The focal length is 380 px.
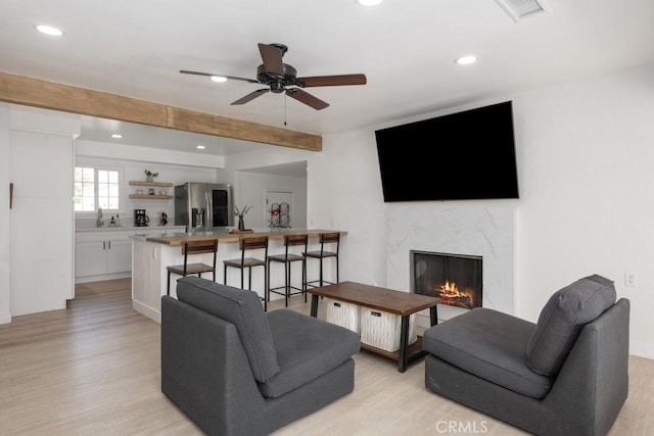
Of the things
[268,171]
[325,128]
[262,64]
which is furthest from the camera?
[268,171]

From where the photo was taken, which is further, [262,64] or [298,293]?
[298,293]

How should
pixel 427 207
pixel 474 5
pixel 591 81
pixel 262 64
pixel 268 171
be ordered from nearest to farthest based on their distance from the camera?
pixel 474 5, pixel 262 64, pixel 591 81, pixel 427 207, pixel 268 171

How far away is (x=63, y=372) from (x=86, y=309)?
2.15 meters

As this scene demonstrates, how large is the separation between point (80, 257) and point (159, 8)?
5.77 metres

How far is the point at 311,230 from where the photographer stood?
20.3 feet

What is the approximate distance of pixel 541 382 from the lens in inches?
84.8

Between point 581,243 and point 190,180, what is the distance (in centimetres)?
750

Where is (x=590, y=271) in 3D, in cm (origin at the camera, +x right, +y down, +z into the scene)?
(248, 50, 355)

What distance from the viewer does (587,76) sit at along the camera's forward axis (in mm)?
3443

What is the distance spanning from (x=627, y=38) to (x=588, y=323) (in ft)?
6.83

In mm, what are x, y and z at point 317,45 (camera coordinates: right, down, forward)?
(-71, -1260, 2754)

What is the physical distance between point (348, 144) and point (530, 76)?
2770 mm

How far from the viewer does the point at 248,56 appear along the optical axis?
295 cm

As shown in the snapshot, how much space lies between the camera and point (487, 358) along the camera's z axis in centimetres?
236

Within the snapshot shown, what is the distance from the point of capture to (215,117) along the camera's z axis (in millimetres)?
4715

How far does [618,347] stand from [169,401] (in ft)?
9.46

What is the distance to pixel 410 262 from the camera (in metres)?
4.87

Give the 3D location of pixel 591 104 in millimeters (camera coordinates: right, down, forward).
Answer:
(2451, -1052, 3502)

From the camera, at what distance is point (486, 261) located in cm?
416

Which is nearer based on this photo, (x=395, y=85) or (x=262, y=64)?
(x=262, y=64)

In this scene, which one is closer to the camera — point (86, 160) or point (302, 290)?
point (302, 290)

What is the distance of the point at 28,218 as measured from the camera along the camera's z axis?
4.70 metres
